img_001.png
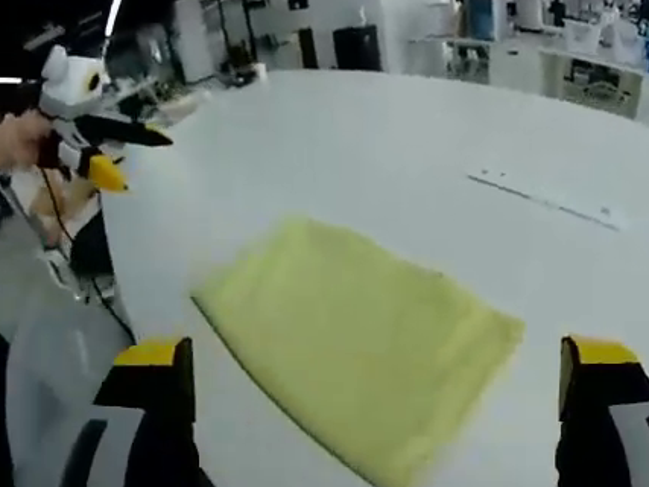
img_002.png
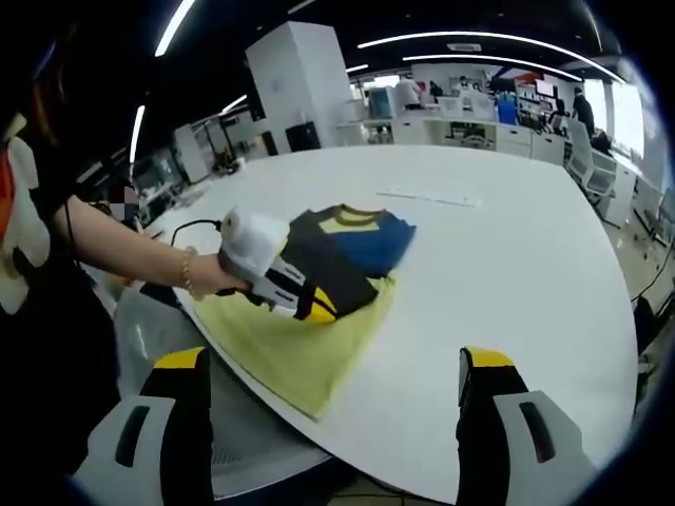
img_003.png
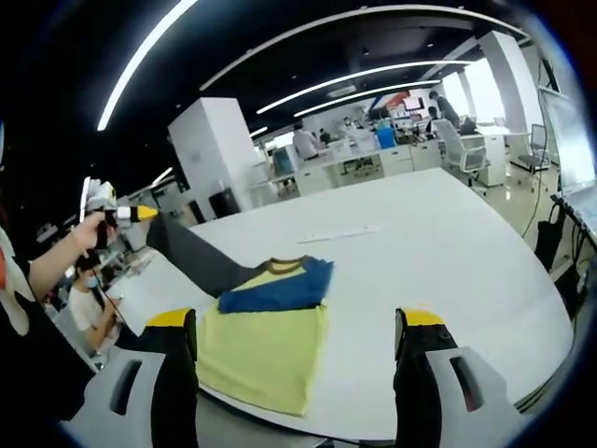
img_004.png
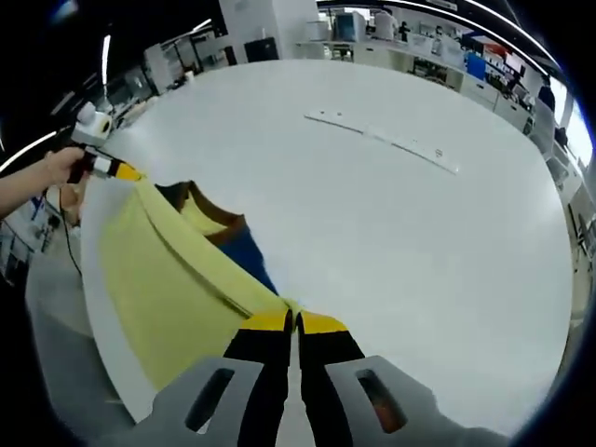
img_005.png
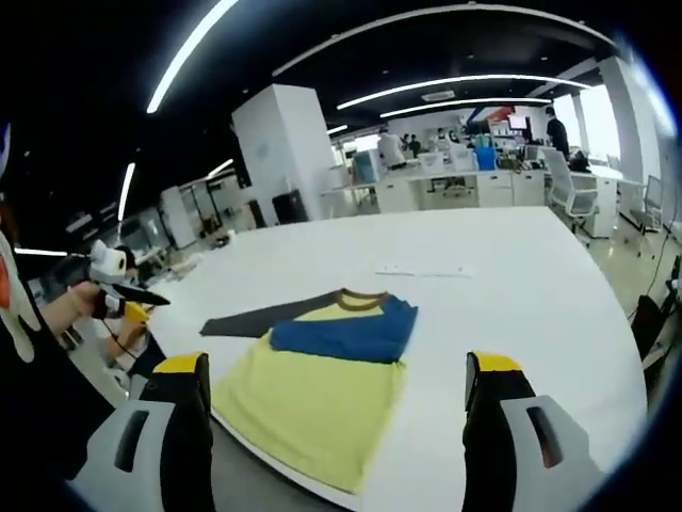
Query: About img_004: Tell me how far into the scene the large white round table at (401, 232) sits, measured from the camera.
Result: ~19 centimetres
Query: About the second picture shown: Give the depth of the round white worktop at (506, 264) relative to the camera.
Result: ~31 centimetres
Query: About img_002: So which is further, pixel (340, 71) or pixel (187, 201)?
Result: pixel (340, 71)
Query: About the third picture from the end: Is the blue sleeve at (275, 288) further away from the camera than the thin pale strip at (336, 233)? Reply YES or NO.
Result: NO
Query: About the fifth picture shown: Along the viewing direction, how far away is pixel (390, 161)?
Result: ~406 centimetres
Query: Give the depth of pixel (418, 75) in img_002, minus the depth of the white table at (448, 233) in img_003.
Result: 398 centimetres
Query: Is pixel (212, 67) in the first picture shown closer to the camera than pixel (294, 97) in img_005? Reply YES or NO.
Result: NO
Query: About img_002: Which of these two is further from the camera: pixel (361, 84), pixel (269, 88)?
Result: pixel (361, 84)
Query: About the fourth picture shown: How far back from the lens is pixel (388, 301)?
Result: ~15 centimetres
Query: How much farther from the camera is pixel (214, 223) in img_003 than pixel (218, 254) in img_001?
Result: 108 centimetres
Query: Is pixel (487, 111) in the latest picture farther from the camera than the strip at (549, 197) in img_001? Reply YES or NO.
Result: YES
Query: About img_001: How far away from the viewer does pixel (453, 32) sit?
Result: ~208 centimetres
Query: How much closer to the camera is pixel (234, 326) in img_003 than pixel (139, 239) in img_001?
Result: 15 centimetres
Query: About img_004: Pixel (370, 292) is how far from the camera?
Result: ~16 centimetres
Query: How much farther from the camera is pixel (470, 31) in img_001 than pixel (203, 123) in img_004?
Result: 146 centimetres
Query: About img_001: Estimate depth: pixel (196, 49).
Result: ~505 centimetres
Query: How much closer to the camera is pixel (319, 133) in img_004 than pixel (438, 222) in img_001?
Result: 14 centimetres
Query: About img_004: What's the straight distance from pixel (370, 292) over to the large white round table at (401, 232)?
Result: ~7 centimetres
